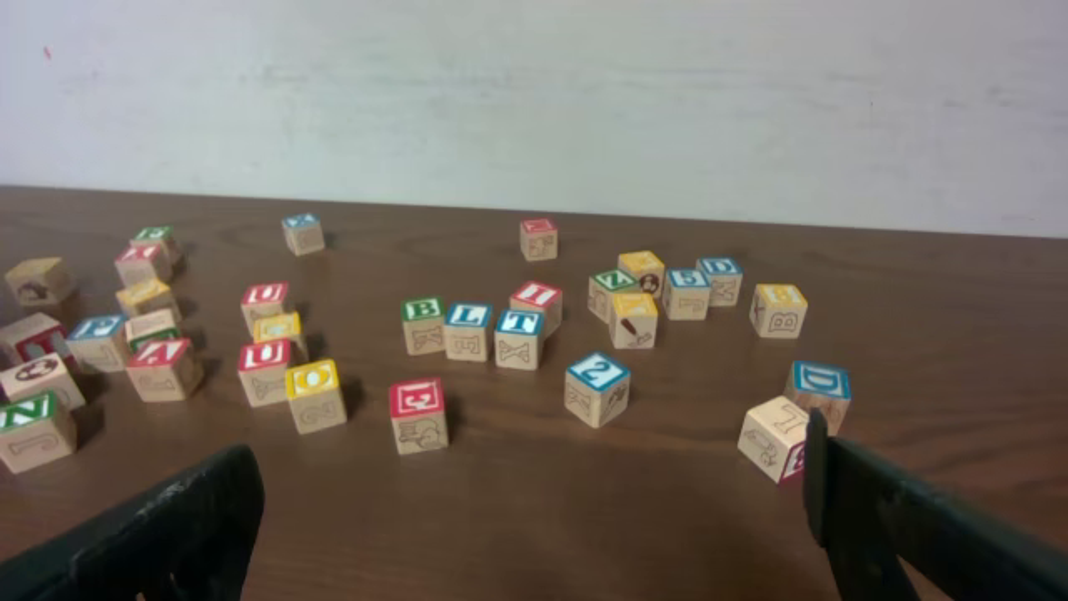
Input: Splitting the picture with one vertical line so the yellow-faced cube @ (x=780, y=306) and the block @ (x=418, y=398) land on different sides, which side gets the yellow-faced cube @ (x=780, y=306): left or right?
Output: right
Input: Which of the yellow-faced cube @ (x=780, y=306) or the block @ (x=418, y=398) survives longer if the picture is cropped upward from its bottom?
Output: the yellow-faced cube
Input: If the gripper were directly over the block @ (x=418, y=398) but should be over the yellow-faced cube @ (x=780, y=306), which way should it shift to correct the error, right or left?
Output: right
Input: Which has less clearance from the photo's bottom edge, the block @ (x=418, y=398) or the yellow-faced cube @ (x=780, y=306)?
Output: the block
